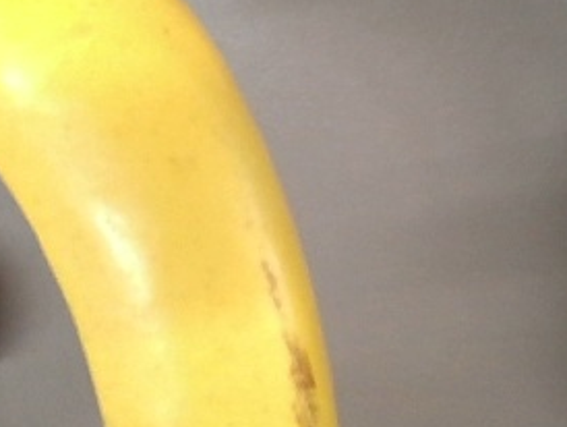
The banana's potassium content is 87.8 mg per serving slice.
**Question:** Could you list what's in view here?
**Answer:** A banana against a plain grey background

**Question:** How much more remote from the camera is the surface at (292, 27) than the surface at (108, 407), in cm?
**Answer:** approx. 19.9 centimeters

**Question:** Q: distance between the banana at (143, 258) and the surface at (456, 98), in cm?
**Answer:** approx. 22.6 centimeters

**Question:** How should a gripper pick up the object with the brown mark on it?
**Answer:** Gently, without squeezing hard

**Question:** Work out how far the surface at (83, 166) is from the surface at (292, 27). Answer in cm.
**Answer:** approx. 22.0 centimeters

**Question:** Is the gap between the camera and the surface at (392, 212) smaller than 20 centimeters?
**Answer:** no

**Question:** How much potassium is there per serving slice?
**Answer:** 87.8 mg

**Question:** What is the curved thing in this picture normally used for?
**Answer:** It is normally peeled and eaten as a snack or used in cooking.

